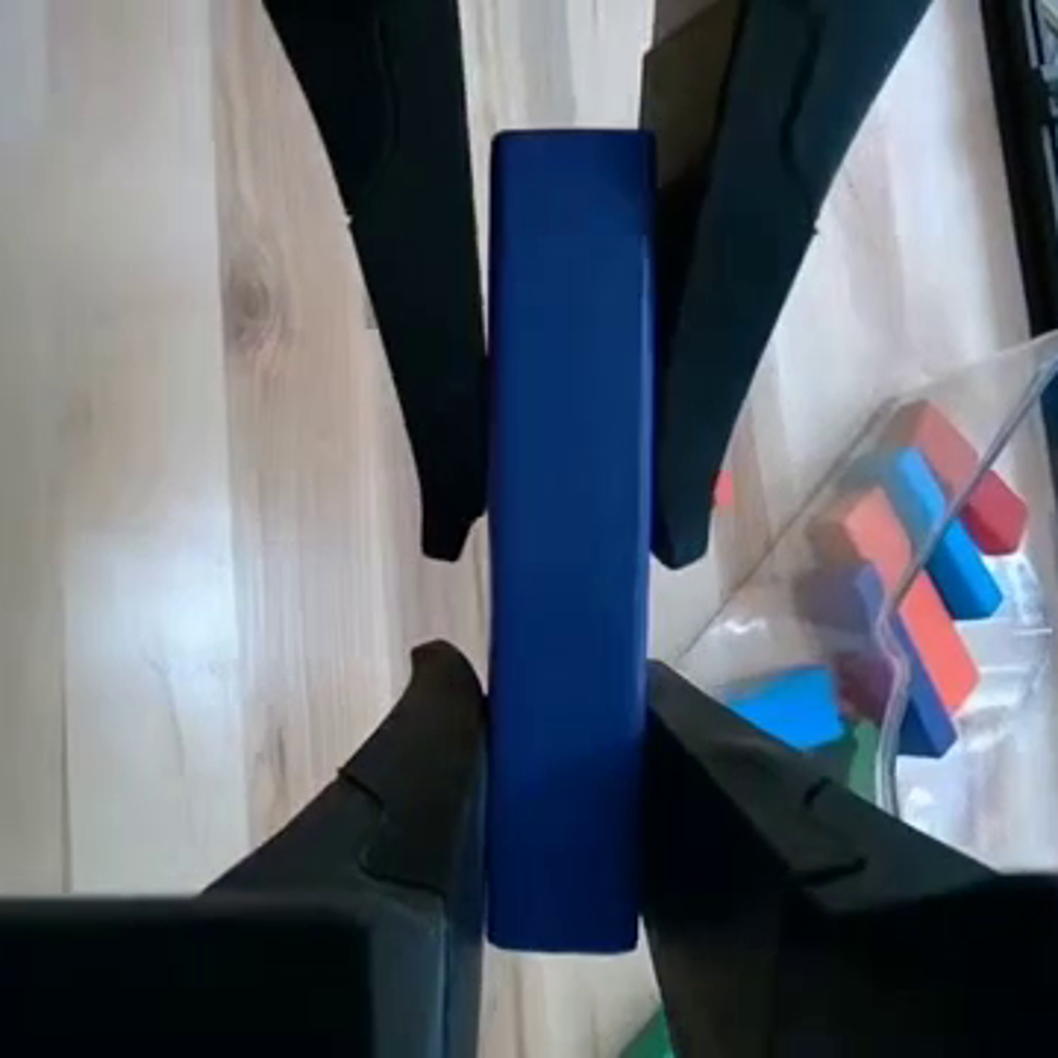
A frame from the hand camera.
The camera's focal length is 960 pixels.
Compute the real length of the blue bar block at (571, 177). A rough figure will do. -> 0.08 meters
